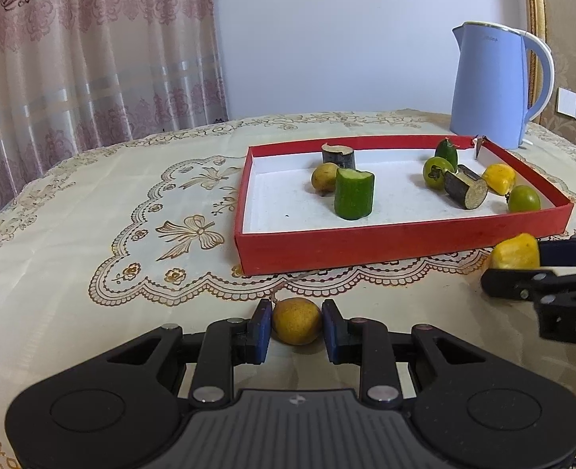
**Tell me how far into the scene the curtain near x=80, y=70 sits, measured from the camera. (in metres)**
It's about 0.647 metres away.

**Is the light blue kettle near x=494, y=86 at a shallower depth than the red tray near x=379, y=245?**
No.

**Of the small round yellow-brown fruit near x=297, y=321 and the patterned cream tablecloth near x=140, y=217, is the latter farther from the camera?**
Yes.

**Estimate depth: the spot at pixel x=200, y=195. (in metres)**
0.315 metres from the camera.

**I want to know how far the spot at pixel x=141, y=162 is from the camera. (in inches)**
Maybe 17.3 inches.

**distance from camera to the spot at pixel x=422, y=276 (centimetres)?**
Looks like 19.0 centimetres.

